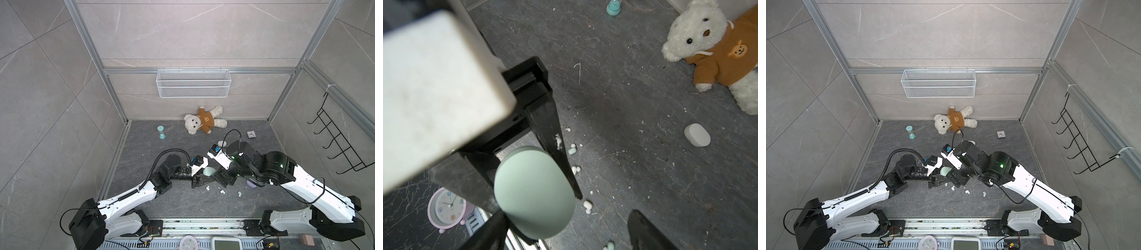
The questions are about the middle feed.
how much left or right till im lined up with the closed mint green charging case at (534, 193)
Estimate: 0.8 inches left.

Looking through the gripper camera, what's the vertical distance between the gripper's aim line and the closed mint green charging case at (534, 193)?
Jog 0.5 inches up.

How far forward along the tool axis does the closed mint green charging case at (534, 193) sit relative to the gripper's fingertips?
The closed mint green charging case at (534, 193) is 0.2 inches ahead.

